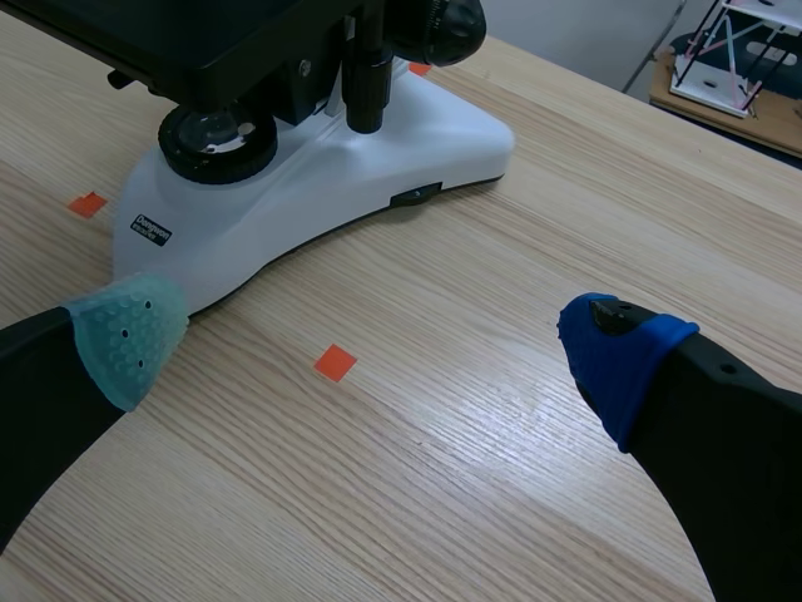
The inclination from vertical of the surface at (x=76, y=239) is 90°.
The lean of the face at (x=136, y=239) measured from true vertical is 63°.
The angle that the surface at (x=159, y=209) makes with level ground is 23°.
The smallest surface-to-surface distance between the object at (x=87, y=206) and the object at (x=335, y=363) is 196 millimetres.
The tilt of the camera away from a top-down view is 31°.
